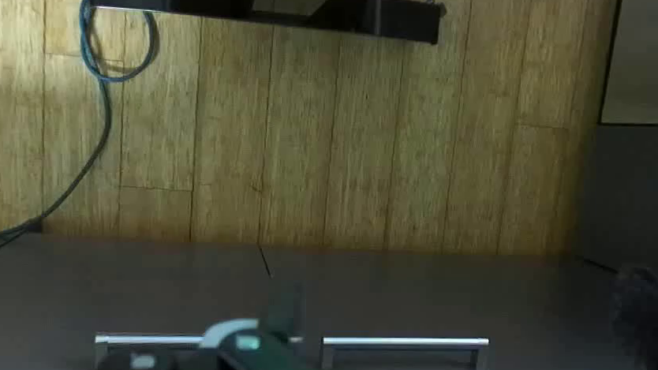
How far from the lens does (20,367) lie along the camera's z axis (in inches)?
18.99

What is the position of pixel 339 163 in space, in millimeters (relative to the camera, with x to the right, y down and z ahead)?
(20, -39, 1085)

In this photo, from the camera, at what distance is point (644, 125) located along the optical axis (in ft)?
3.430

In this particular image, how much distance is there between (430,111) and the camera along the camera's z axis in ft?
3.654

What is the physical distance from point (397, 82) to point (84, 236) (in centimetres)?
61.9

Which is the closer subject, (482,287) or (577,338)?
(577,338)

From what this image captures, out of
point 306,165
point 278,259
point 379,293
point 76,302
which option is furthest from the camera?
point 306,165

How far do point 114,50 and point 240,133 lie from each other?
9.51 inches

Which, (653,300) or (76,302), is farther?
(76,302)

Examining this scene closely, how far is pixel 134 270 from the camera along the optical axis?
80.9cm

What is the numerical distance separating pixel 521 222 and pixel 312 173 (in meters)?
0.447

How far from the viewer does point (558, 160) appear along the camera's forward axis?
117.5 cm

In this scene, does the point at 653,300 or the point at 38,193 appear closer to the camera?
the point at 653,300

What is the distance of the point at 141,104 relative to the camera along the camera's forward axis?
99.8cm

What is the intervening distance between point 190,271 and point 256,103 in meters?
0.350

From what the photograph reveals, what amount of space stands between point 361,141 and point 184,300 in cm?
51.2

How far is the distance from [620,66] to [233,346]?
3.929ft

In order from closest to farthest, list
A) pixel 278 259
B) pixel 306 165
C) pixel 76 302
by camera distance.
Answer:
pixel 76 302 < pixel 278 259 < pixel 306 165

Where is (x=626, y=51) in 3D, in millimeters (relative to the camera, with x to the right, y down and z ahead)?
(572, -256, 1117)

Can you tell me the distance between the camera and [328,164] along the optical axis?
42.52 inches

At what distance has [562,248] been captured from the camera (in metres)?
1.191

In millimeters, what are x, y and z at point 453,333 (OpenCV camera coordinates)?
(143, 170, 649)

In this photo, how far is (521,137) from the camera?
3.798ft
